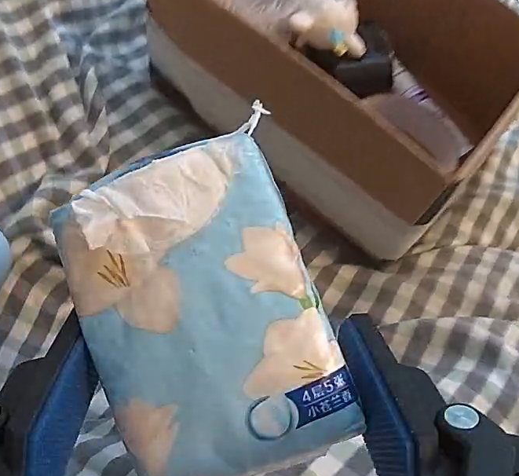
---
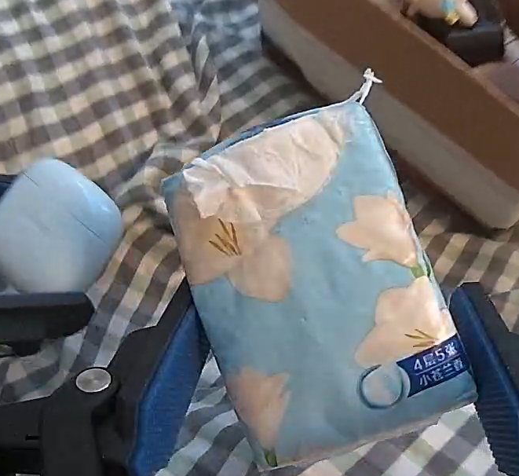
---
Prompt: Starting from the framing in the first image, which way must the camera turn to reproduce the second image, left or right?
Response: Left

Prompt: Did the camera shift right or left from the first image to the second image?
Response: Left

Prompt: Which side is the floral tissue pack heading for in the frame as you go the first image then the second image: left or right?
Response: Right

